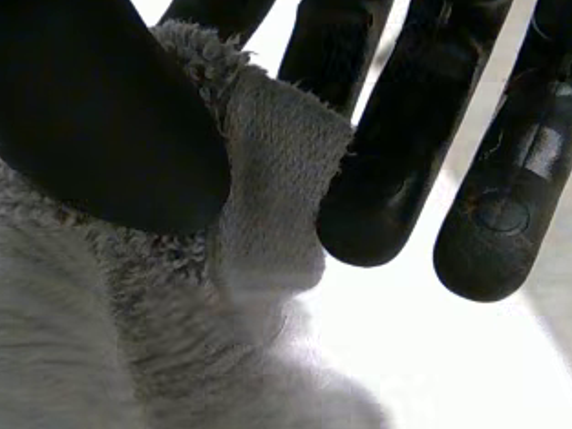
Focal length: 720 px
If you stretched a string from the spot at pixel column 567, row 331 straight to the spot at pixel column 545, row 252, how long would it be? (in cm) Use a full sentence.
As the crow flies, the spot at pixel column 567, row 331 to the spot at pixel column 545, row 252 is 8.0 cm.
Would the spot at pixel column 567, row 331 be more than 50 cm from the camera in this shot?
yes
Distance from the spot at pixel column 426, row 360 to the spot at pixel column 395, row 303? (in cm) Use a full sentence.
The distance from the spot at pixel column 395, row 303 to the spot at pixel column 426, row 360 is 4.3 cm.
The spot at pixel column 426, row 360 is less than 85 cm from camera, true?
yes
Looking at this photo, what's the depth of the spot at pixel column 545, row 252? (in cm) Use a full sentence.
The estimated depth of the spot at pixel column 545, row 252 from the camera is 69.2 cm.
Looking at this photo, what's the depth of the spot at pixel column 552, row 298? (in cm) Use a full sentence.
The photo places the spot at pixel column 552, row 298 at a depth of 67.1 cm.
Work out how far the spot at pixel column 395, row 303 is from the camera's viewpoint. (in cm) Use a full sentence.
Judging by eye, the spot at pixel column 395, row 303 is 48.1 cm from the camera.
